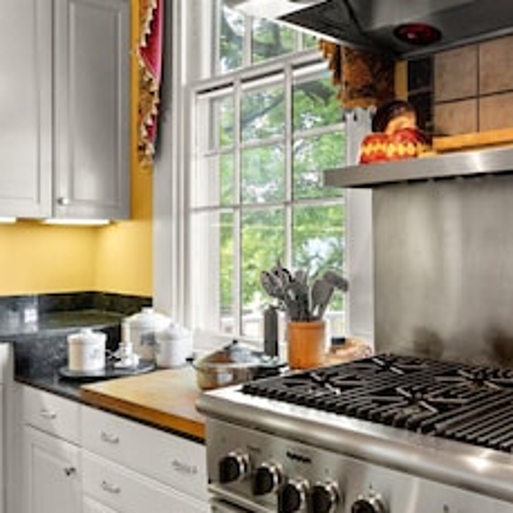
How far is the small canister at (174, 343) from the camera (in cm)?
256.6
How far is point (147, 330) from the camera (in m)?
2.67
